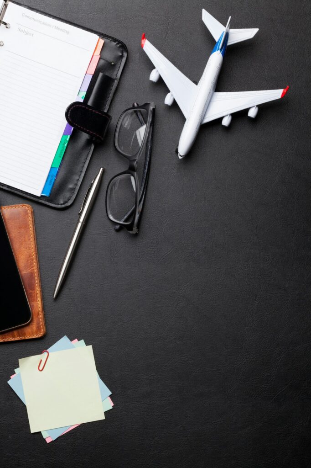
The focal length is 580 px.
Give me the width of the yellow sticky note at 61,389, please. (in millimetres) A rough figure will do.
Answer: approximately 85 mm
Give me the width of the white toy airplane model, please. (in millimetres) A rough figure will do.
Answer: approximately 150 mm
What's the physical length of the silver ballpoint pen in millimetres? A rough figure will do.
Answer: approximately 139 mm
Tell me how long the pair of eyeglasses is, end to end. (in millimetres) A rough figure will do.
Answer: approximately 126 mm
